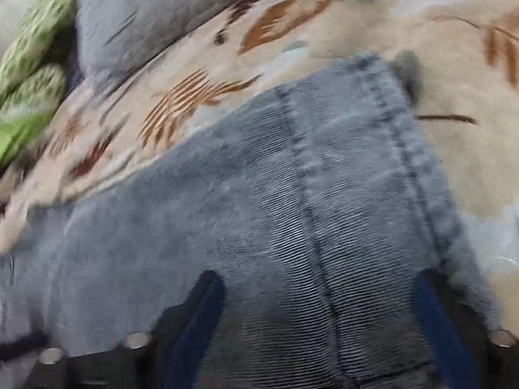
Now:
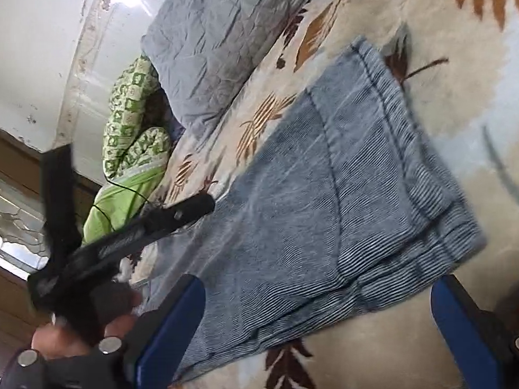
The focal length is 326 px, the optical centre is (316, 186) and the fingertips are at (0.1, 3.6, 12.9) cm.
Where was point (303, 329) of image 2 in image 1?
out of view
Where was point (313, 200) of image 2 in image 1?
[276, 247]
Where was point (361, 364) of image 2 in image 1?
out of view
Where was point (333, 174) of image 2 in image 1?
[310, 219]
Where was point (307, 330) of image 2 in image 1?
out of view
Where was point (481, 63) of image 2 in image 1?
[515, 141]
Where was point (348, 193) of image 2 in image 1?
[337, 256]
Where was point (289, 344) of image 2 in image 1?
out of view
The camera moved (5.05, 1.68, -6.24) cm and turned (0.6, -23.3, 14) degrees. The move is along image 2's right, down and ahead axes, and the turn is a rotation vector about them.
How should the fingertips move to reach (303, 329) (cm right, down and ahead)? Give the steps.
In image 1: out of view, so can't triangulate
Depth by eye ≈ 17.3 cm
Right of the camera ≈ -0.7 cm
Down from the camera ≈ 8.1 cm
From the fingertips = (right, down, depth) − fingertips = (-0.7, 8.1, 17.3) − (0.1, 3.6, 12.9) = (-0.8, 4.5, 4.4) cm
Would closing now pinch that exact spot? no
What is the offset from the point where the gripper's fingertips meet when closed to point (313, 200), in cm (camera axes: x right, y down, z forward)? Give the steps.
In image 1: (276, 247)
Lens distortion: small
Without the rotation = (276, 247) rotated by (-0.6, 23.3, -14) degrees = (428, 245)
Parallax in x = 428 − 313 = 115 px
Pixels from centre = 428 − 316 = 112 px
Depth = (focal length × move right − pixels from centre × move ahead) / parallax = (326 × 5.05 − 112 × (-6.24)) / 115 = (1646.3 − (-698.88)) / 115 = 2345.18 / 115 = 20.4 cm
Right of the camera = (x − centre x) × depth / focal length = (313 − 316) × 20.4 / 326 = -0.2 cm
Down from the camera = (y − centre y) × depth / focal length = (200 − 186) × 20.4 / 326 = 0.9 cm
From the fingertips = (right, down, depth) − fingertips = (-0.2, 0.9, 20.4) − (0.1, 3.6, 12.9) = (-0.3, -2.7, 7.5) cm
Would closing now pinch that exact spot? no
